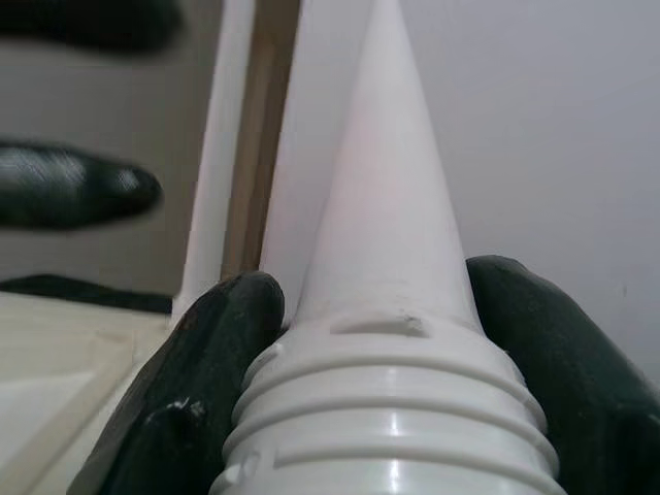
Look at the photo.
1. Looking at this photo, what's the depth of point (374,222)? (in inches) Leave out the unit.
3.0
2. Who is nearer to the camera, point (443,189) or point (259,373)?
point (259,373)
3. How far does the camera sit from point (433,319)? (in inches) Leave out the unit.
2.4
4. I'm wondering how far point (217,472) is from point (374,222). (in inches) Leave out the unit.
1.9
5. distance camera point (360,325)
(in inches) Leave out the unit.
2.4
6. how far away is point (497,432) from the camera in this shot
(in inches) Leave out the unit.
2.2
